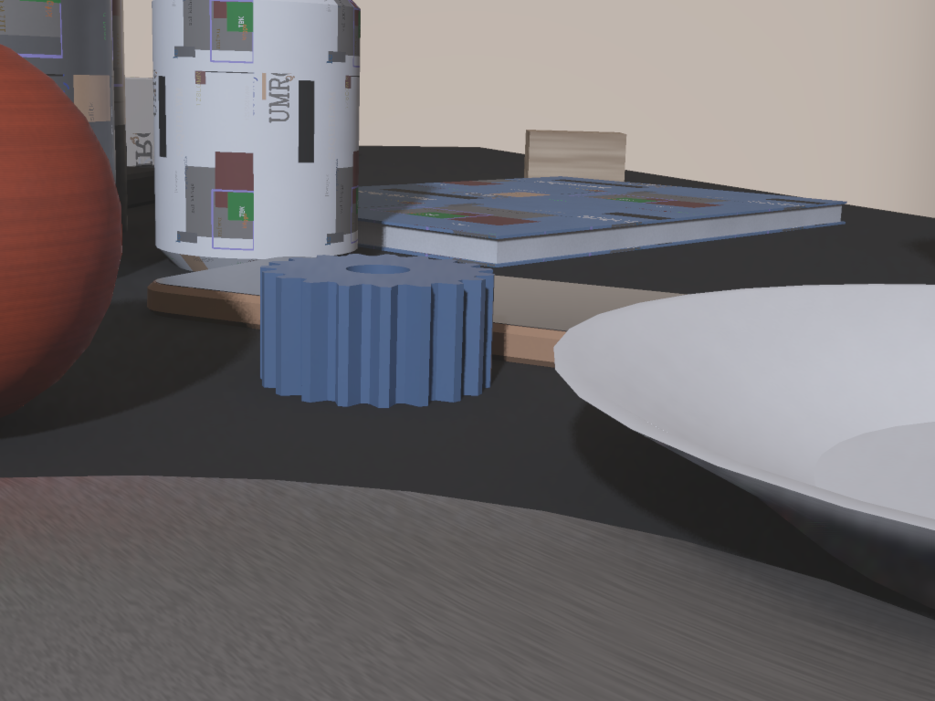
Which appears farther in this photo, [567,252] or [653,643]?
[567,252]

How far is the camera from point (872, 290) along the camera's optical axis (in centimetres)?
26.1

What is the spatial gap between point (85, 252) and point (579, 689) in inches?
4.78

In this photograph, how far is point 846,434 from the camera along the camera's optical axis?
218 mm

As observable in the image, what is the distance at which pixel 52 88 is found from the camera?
0.207 meters

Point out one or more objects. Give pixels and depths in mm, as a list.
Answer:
- book (567, 218): 495 mm

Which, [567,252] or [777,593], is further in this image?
[567,252]

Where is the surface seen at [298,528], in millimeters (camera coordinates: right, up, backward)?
(-18, -19, -139)

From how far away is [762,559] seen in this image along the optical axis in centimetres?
17.1

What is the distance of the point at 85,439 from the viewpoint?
8.57 inches

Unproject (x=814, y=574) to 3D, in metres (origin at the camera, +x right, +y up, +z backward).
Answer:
(0.044, -0.028, -0.167)

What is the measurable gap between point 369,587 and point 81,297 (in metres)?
0.096

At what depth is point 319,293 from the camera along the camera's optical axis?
0.244 metres

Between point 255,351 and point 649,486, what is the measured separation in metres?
0.118

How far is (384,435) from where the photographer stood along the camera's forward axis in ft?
0.740

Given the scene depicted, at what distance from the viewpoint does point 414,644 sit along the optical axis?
0.392ft

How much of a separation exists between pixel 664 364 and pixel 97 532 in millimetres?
102

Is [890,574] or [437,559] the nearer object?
[437,559]
